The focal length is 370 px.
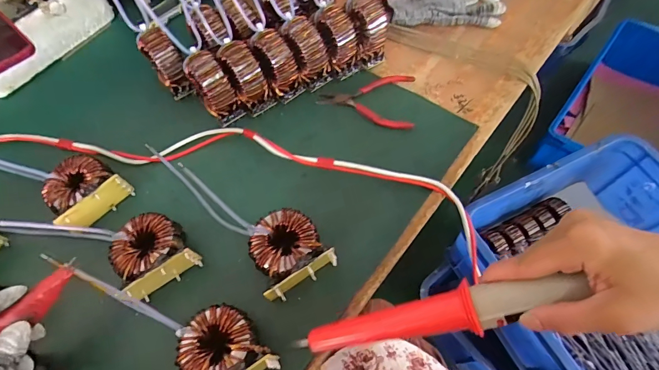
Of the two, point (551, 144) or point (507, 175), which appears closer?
point (551, 144)

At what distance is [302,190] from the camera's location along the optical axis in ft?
1.421

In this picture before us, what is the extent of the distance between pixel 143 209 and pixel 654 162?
2.753 ft

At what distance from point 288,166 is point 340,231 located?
9.9cm

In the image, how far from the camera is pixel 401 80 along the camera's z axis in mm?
480

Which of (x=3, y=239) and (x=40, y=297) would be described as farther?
(x=3, y=239)

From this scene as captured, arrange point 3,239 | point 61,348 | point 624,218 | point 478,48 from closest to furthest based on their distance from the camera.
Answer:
point 61,348, point 3,239, point 478,48, point 624,218

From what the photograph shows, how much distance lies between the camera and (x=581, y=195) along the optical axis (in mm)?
845

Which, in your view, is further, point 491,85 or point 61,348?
point 491,85

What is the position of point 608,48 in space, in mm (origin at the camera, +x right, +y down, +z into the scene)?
(791, -387, 1037)

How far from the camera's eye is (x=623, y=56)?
1038mm

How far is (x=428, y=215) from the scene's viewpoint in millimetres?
402

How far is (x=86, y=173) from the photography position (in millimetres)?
409

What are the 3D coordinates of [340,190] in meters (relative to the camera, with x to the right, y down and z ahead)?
(0.013, 0.006, 0.427)

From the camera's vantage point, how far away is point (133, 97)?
534 mm

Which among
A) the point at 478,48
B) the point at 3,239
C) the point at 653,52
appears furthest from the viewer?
the point at 653,52

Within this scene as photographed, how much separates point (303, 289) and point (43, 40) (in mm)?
515

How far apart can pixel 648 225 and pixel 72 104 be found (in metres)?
1.058

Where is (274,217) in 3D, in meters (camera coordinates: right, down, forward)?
(-0.056, 0.033, 0.371)

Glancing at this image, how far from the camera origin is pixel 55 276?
13.02 inches

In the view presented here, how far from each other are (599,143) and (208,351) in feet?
2.445

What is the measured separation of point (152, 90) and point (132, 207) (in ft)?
0.648

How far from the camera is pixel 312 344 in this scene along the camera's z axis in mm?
326
